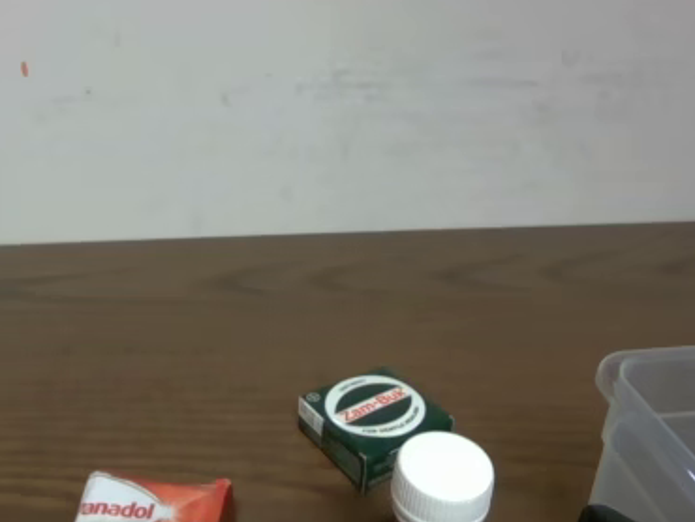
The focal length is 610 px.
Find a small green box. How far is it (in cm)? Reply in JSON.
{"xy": [363, 412], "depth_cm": 34.4}
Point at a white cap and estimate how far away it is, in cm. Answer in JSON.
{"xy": [442, 483], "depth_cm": 18.1}
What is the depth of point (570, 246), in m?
0.58
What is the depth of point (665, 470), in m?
0.20
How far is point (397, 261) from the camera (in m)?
0.56
